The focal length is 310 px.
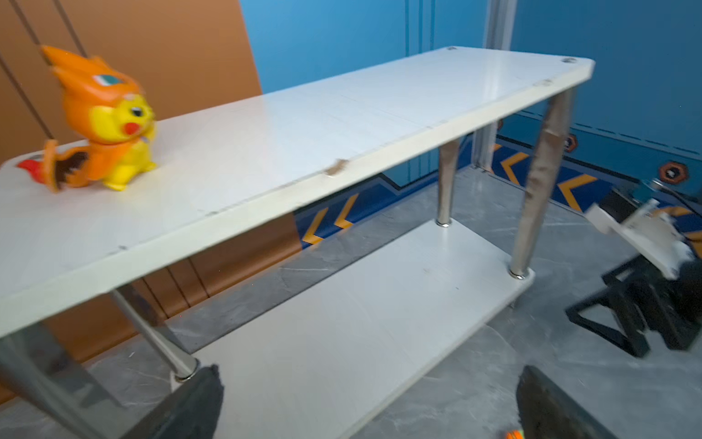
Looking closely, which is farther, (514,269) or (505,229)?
(505,229)

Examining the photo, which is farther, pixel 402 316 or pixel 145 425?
pixel 402 316

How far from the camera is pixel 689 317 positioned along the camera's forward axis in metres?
0.273

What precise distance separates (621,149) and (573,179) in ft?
0.385

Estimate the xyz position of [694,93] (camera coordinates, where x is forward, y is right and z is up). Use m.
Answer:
(0.487, 0.592, 0.203)

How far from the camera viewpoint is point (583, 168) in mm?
680

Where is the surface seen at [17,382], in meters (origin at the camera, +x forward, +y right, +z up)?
(0.146, -0.147, -0.067)

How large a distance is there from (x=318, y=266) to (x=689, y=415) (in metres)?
0.560

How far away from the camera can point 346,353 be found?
0.402m

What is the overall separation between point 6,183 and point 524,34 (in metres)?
0.881

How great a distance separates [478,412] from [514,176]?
64.6cm

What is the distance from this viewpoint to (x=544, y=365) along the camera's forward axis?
1.377 ft

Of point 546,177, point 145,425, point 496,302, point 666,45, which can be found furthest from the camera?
point 666,45

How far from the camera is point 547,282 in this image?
0.525m

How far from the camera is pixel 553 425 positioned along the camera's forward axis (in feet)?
0.252

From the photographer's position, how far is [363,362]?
1.277ft

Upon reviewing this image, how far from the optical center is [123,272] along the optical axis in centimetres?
14.3

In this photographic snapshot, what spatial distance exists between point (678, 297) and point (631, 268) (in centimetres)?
8.8

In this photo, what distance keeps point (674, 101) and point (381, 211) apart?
0.594 metres

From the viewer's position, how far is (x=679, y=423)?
1.145ft

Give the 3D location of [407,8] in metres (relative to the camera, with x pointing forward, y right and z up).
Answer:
(0.590, 0.112, 0.392)

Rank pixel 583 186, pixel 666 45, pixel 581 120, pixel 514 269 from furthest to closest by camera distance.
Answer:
1. pixel 583 186
2. pixel 581 120
3. pixel 666 45
4. pixel 514 269

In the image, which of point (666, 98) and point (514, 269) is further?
point (666, 98)
